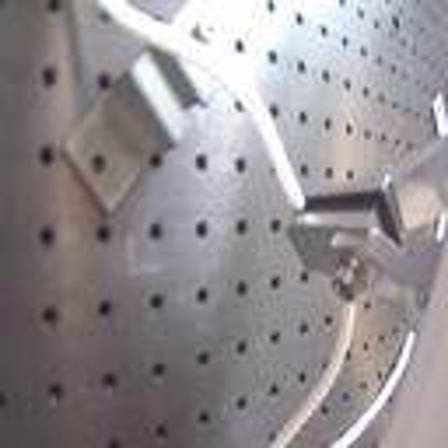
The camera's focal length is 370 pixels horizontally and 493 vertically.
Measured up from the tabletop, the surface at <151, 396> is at 0.0 centimetres.
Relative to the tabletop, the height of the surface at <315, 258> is 6.5 centimetres.
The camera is 15.0 centimetres above the tabletop.
